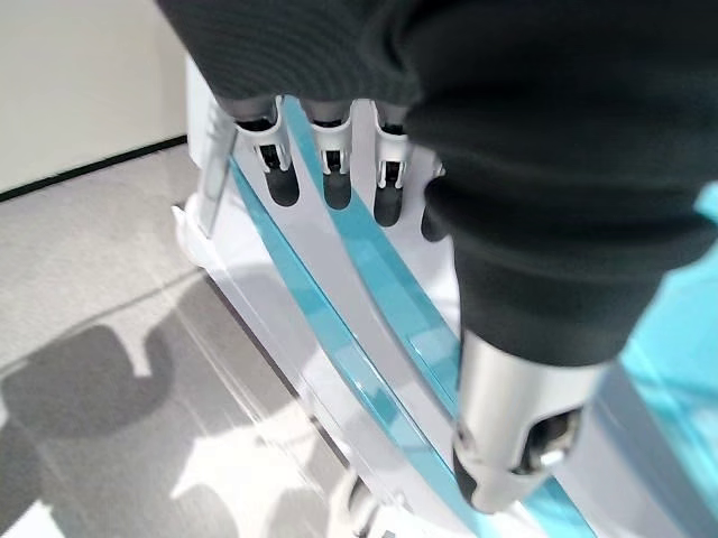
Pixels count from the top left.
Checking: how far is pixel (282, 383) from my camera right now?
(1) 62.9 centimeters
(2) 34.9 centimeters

1

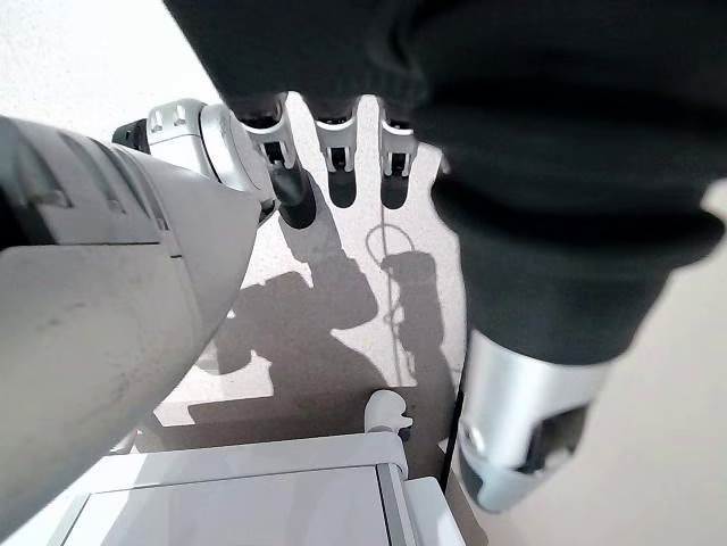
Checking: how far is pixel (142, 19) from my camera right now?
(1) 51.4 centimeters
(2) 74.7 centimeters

1

